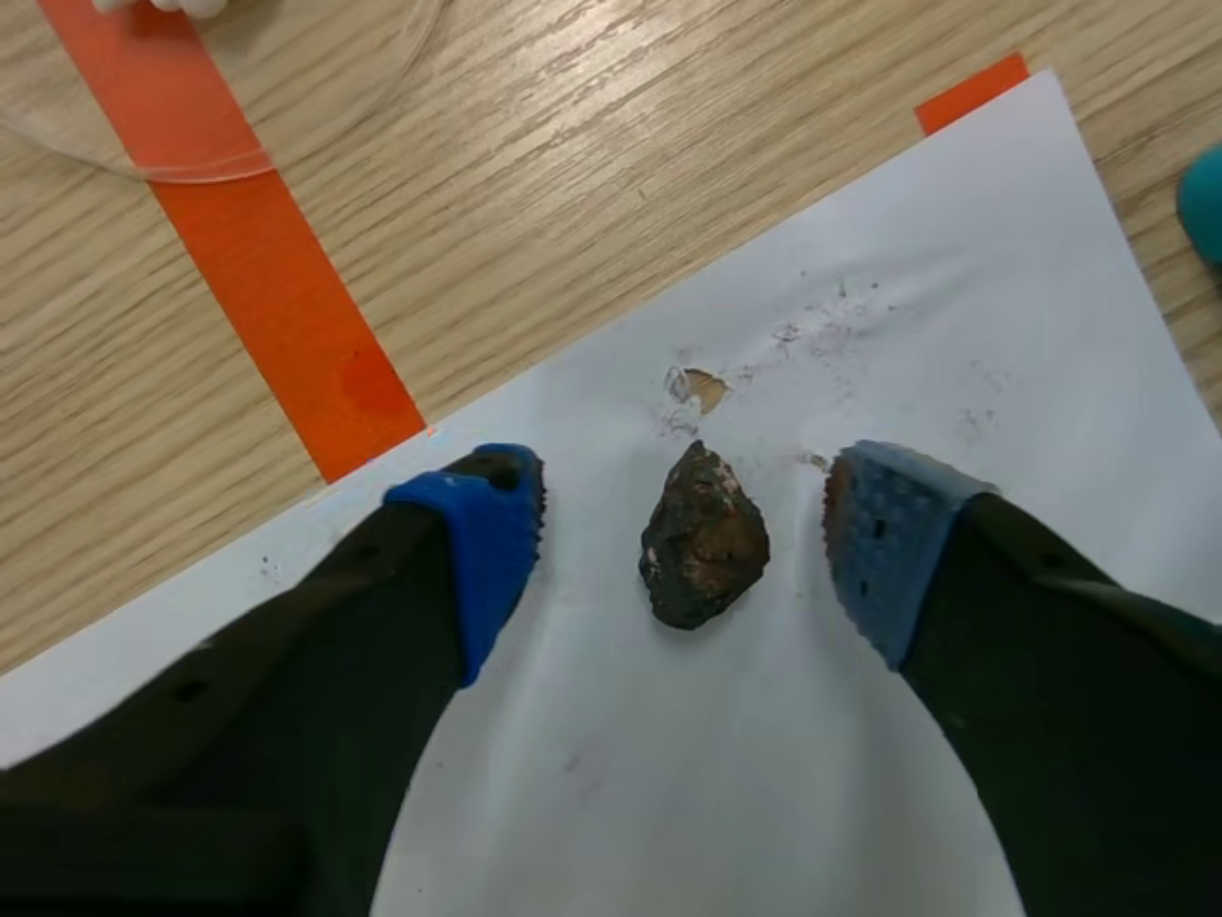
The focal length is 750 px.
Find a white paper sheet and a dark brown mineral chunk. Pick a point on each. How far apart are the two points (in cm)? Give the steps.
White paper sheet: pixel (957, 310), depth ≈ 12.4 cm
Dark brown mineral chunk: pixel (707, 535), depth ≈ 10.8 cm
Difference across the image ≈ 5.6 cm
Depth difference = 12.4 - 10.8 = 1.6 cm
Total distance = sqrt(difference across the image^2 + depth difference^2) = sqrt(5.6^2 + 1.6^2) = 5.8 cm
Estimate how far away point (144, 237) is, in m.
0.124
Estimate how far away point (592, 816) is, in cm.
13.2
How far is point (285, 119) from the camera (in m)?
0.122
